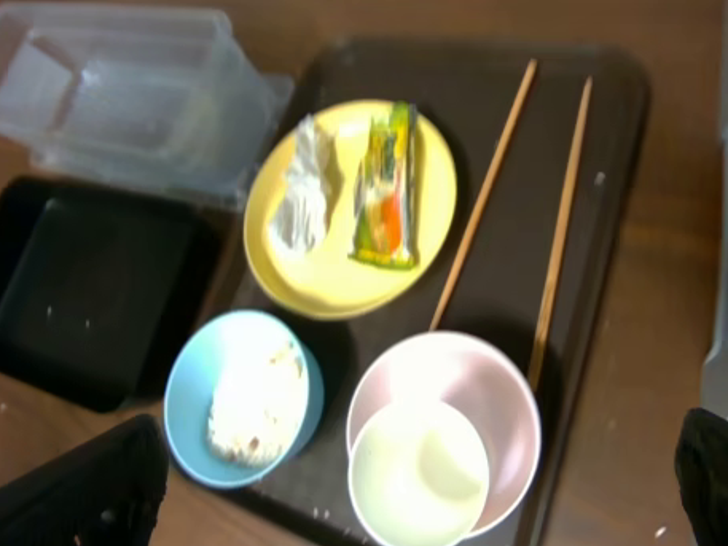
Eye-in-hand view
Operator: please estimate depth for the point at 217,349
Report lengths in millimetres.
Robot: 411
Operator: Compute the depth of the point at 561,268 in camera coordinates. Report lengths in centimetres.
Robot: 34.7
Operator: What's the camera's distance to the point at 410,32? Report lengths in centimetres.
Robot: 46.7
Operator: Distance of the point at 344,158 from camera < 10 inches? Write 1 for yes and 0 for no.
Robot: 0
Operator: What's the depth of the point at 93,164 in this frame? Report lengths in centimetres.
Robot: 55.5
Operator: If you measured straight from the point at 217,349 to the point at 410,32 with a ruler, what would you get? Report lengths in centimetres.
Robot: 32.4
